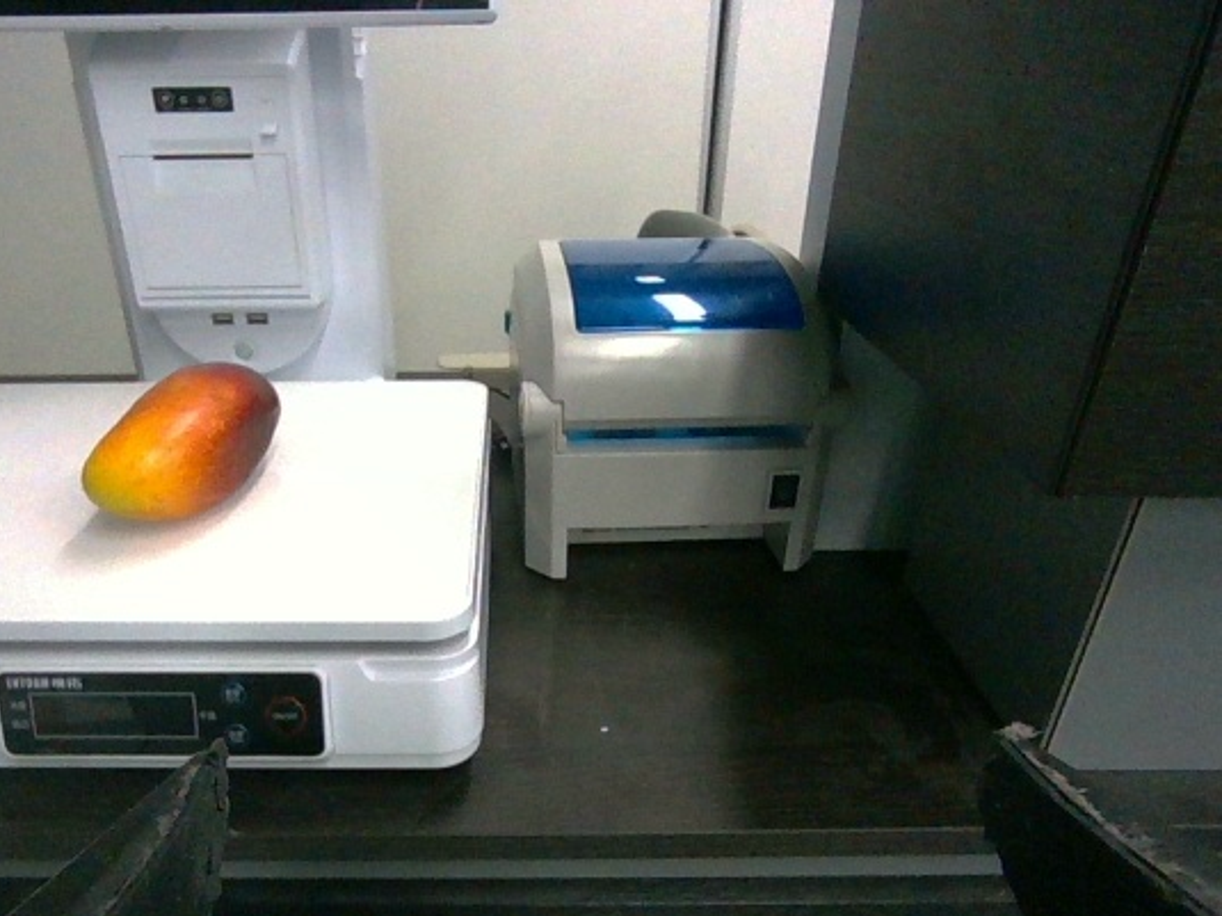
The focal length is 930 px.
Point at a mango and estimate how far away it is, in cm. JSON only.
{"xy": [183, 442], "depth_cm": 40.7}
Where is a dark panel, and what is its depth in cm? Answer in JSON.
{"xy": [1017, 343], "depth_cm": 30.4}
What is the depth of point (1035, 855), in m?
0.089
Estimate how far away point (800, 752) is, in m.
0.426
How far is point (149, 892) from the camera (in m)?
0.082
